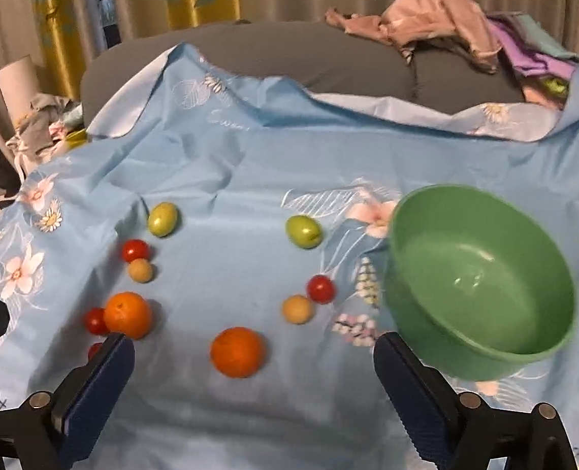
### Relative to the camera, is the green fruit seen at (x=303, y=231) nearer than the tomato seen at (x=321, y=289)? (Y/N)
N

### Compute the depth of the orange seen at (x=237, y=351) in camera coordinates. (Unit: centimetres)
22 centimetres from the camera.

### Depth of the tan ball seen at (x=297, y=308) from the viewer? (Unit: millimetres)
Looks like 271 millimetres.

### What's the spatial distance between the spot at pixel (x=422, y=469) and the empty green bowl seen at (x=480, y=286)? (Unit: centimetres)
About 21 centimetres apart.

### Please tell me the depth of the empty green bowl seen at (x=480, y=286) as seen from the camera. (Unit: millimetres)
Roughly 301 millimetres.

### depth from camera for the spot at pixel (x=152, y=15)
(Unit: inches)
That's 32 inches.

